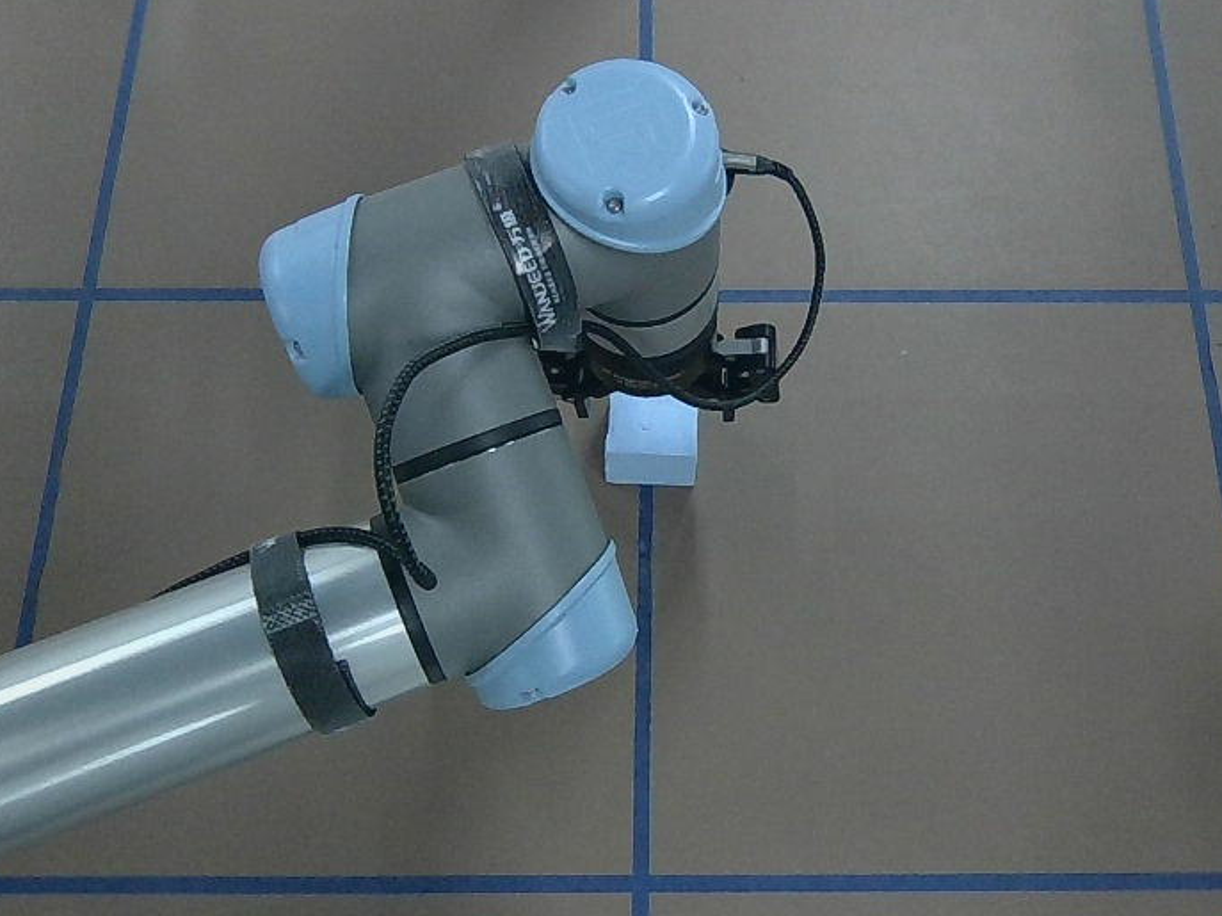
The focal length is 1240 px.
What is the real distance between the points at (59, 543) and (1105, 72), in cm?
84.0
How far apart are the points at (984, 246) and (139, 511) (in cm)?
62.3
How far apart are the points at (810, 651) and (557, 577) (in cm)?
34.6
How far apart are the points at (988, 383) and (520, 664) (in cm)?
49.1
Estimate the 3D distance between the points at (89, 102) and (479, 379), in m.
0.632
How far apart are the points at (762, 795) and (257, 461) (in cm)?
40.6
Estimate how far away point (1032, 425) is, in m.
0.864
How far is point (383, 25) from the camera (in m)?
0.982
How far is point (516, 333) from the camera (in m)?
0.512
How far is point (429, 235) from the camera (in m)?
0.493
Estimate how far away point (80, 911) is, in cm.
74.5
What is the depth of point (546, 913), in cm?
75.2
